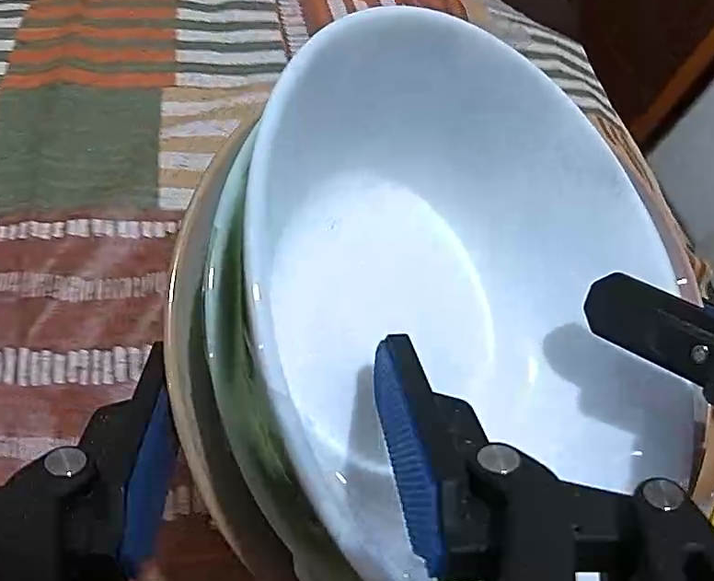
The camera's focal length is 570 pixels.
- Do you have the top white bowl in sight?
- Yes.
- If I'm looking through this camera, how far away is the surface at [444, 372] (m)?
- 0.153 meters.
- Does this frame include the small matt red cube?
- No.
